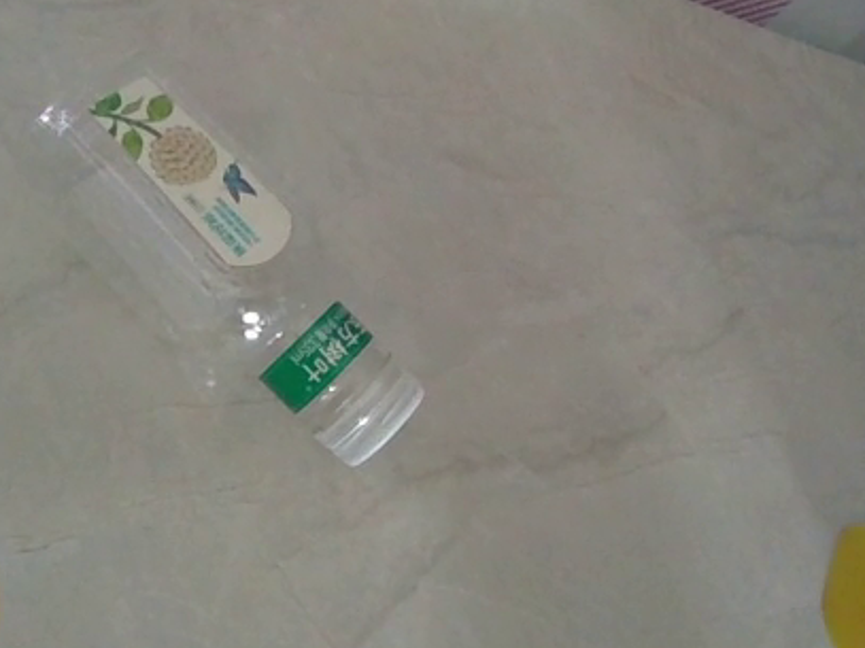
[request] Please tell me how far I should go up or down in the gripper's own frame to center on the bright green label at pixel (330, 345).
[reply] In the tool frame, the vertical correction needed to align with the bright green label at pixel (330, 345) is 81 mm down.
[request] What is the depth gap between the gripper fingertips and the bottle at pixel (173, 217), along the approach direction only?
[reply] Looking down the gripper's axis, the fingertips are behind the bottle at pixel (173, 217) by 182 mm.
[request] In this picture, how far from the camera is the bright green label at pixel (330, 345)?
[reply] The depth of the bright green label at pixel (330, 345) is 287 mm.
